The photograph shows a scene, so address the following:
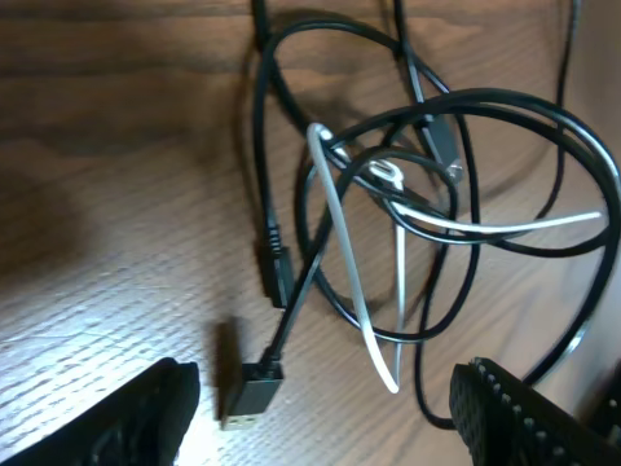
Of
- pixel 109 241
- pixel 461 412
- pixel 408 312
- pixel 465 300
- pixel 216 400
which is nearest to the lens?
pixel 461 412

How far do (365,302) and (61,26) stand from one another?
0.491 ft

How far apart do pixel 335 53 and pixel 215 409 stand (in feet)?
0.472

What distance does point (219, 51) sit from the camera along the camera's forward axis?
0.139m

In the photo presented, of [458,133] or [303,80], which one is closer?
[303,80]

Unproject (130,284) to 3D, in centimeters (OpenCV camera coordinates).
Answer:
(-5.6, 1.6, 13.2)

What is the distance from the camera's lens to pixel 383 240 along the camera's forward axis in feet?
0.644

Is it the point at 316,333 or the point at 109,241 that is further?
the point at 316,333

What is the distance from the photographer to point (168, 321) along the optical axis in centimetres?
14.0

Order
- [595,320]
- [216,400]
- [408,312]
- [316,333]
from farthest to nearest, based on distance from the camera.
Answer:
1. [595,320]
2. [408,312]
3. [316,333]
4. [216,400]

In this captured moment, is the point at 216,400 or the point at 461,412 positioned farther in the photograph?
the point at 216,400

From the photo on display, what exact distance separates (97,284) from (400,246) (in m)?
0.132

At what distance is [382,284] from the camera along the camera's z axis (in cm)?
20.0

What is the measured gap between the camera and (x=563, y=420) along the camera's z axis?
2.53 inches

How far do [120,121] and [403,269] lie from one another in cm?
14.0

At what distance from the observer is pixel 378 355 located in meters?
0.185

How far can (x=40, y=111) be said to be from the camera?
113mm

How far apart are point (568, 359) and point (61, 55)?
40.8 centimetres

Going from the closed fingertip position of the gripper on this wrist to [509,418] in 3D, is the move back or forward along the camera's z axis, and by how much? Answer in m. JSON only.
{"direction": "back", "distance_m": 0.022}

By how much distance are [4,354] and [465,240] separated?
188 millimetres

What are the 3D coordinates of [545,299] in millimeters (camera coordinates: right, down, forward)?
(178, 51, 310)

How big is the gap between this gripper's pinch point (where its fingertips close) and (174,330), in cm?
6.7

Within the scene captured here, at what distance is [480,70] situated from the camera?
226 mm

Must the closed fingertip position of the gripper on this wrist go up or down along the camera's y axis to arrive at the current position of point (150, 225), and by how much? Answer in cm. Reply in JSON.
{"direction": "up", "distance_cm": 3.6}

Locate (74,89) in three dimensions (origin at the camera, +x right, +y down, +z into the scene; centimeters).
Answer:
(-6.5, -3.9, 11.7)

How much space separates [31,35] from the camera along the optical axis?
110mm

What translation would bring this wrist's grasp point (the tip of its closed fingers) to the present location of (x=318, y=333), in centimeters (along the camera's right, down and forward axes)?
(0.1, 0.9, 8.4)
